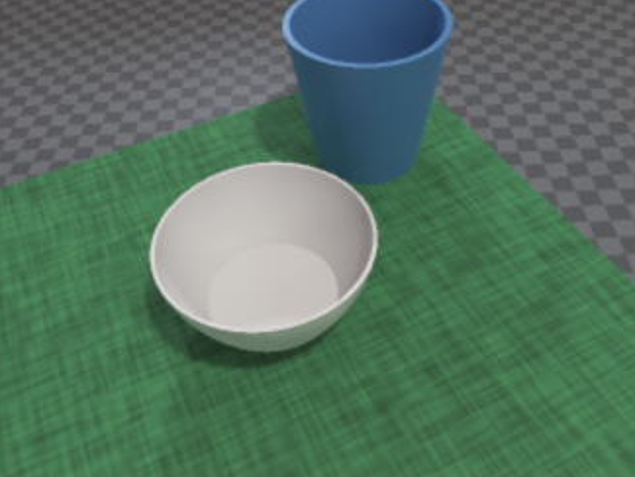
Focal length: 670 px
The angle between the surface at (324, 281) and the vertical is 89 degrees.
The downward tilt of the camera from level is 48 degrees.
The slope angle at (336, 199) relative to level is 73 degrees.
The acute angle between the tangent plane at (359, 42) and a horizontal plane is 81 degrees.
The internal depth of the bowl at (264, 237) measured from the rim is 0.036 m.
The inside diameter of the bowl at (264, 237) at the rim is 0.086 m.
